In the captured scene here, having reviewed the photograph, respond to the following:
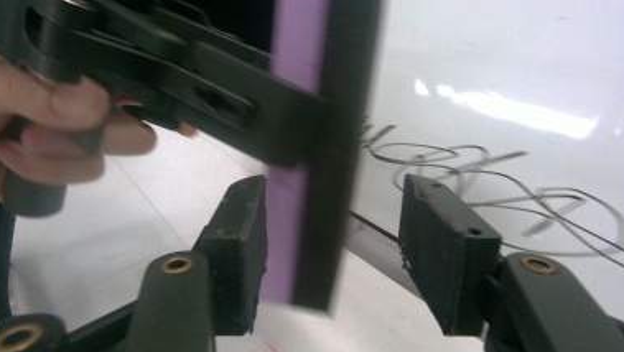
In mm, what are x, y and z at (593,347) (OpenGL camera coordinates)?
(40, -25, -51)

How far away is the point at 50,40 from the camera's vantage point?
0.086 m

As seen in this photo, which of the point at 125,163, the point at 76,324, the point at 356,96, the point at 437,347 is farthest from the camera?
the point at 125,163

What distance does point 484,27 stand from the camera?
21.8 cm

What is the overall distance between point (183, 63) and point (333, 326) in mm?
163

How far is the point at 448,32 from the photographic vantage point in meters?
0.232

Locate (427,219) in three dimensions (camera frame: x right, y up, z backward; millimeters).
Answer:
(29, -11, -91)

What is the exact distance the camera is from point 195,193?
12.58 inches

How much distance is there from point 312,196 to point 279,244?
2.2 centimetres

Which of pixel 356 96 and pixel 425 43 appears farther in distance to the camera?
pixel 425 43

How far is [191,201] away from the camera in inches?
12.16

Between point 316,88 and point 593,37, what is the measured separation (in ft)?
0.541

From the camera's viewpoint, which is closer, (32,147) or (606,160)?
(32,147)

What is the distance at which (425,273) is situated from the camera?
9.3cm

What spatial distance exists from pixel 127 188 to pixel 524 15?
33.5 centimetres

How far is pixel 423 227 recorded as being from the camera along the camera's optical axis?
0.305 ft

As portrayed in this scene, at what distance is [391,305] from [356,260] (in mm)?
40

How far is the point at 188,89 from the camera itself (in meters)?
0.097

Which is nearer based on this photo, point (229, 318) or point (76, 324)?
point (229, 318)

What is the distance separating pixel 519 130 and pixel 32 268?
1.089 feet

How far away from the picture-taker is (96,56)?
91 millimetres

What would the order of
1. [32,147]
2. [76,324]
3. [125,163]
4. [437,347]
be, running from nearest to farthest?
[32,147] < [437,347] < [76,324] < [125,163]

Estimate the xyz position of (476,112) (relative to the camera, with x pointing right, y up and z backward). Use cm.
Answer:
(9.5, 3.7, -20.9)
